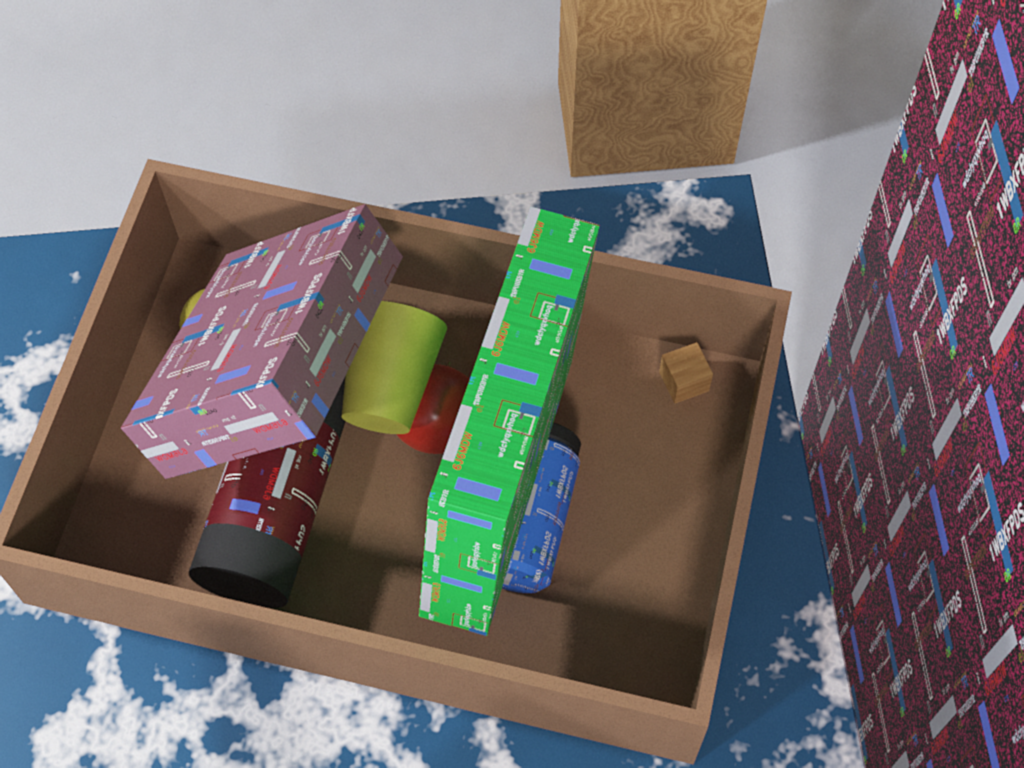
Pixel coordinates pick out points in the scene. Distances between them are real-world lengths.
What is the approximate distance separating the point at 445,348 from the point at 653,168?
3.161 feet

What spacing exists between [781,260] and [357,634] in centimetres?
124.0

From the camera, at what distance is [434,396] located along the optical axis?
1.435 m

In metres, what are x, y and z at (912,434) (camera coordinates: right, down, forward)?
(0.407, 0.051, 1.662)

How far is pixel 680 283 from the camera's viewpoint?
145.3 centimetres

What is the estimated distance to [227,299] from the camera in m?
1.399

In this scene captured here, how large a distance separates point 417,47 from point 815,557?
134.6cm

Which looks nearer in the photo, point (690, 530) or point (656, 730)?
point (656, 730)

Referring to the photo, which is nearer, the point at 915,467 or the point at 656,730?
the point at 656,730

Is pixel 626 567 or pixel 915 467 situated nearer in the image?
pixel 626 567

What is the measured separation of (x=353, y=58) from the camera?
253.4cm

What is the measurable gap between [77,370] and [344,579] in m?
0.295

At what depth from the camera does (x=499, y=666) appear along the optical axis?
1.290 meters

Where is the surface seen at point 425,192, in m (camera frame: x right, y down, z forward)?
(-0.128, -0.283, 2.422)

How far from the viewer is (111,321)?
4.836 feet

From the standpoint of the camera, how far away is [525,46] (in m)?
2.542

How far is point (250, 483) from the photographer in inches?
54.88
